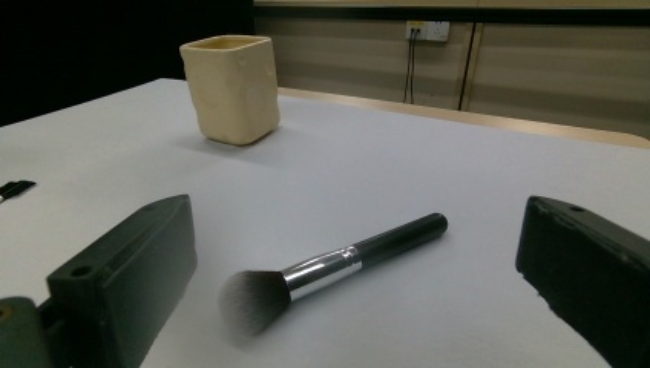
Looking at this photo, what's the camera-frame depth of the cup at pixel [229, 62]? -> 33.2cm
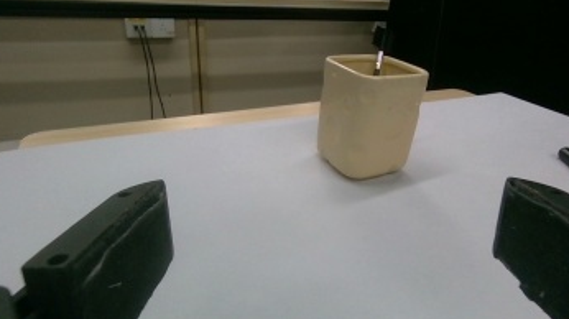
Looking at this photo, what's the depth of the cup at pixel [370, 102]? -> 31.7cm
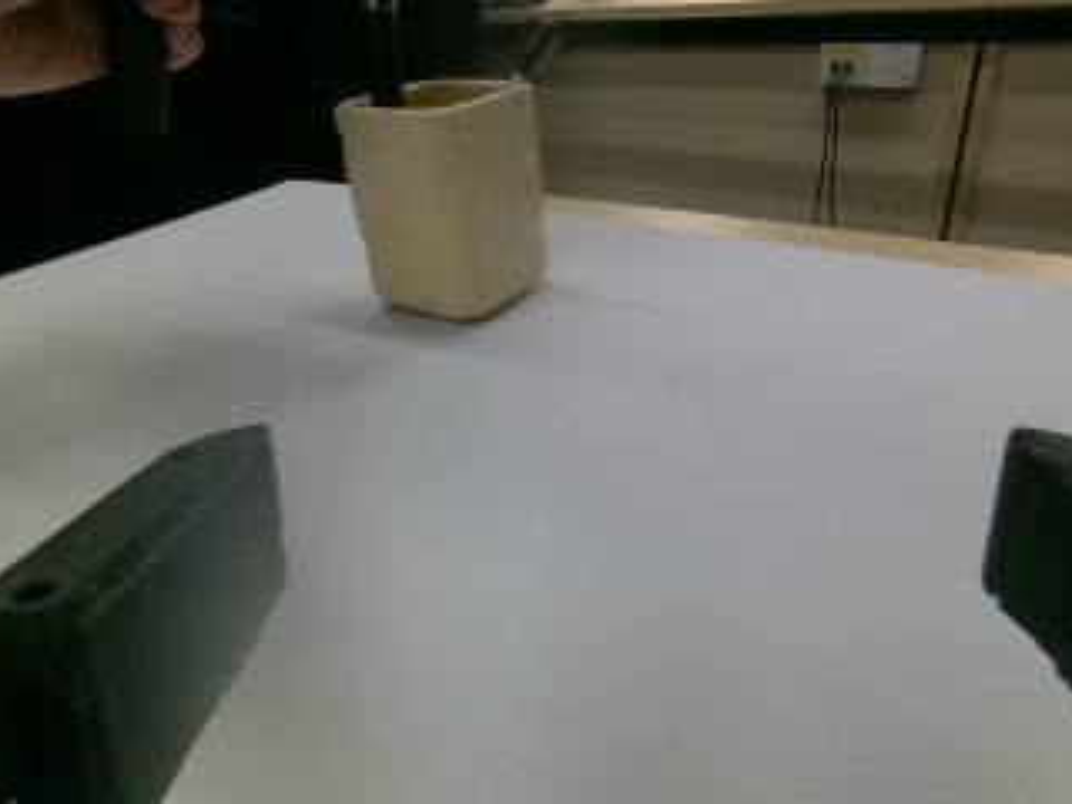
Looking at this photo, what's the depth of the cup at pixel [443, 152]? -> 33.2cm
